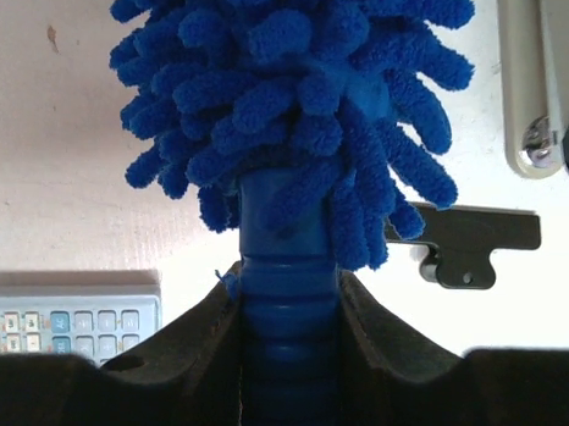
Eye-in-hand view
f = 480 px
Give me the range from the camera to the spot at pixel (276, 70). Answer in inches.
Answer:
About 3.9 inches.
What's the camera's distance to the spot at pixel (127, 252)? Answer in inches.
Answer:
About 9.5 inches.
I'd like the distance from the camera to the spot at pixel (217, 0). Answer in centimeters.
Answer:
About 10.3 centimeters.
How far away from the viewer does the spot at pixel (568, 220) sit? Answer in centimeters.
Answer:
About 28.2 centimeters.
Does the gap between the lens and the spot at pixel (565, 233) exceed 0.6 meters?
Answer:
No.
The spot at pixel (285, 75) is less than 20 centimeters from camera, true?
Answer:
Yes.
